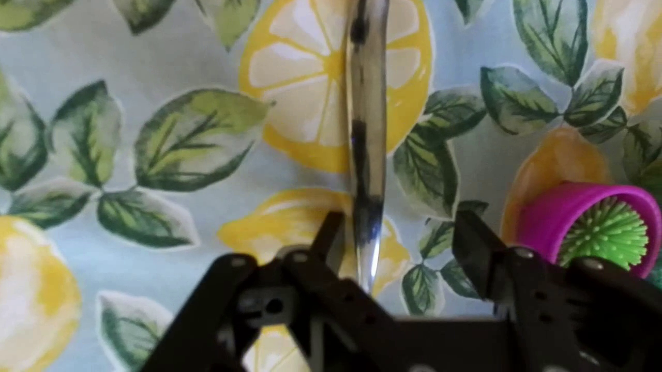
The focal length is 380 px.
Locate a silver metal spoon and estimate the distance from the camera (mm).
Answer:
(367, 129), 155 mm

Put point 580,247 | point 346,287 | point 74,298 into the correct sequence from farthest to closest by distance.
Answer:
point 580,247 → point 74,298 → point 346,287

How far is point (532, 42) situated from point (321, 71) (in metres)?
0.09

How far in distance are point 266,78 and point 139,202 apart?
0.219 feet

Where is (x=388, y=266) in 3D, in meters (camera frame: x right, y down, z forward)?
(0.026, 0.038, 0.179)

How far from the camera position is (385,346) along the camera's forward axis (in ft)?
0.25

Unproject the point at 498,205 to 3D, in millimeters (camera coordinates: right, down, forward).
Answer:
(80, 9, 183)

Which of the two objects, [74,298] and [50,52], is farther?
[74,298]

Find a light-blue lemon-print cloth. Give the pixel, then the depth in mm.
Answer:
[206,56], 135 mm

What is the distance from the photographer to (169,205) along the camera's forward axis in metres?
0.15

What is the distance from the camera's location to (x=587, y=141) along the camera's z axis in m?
0.18

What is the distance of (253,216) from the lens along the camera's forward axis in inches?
6.13

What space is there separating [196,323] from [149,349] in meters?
0.09

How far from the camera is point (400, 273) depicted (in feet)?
0.60

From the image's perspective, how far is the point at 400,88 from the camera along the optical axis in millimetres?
155

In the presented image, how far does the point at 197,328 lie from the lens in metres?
0.09

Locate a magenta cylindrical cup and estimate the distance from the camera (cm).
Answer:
(546, 217), 16.5 cm

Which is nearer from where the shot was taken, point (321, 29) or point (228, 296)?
point (228, 296)

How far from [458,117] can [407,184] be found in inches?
1.43

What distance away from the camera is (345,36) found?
0.14m
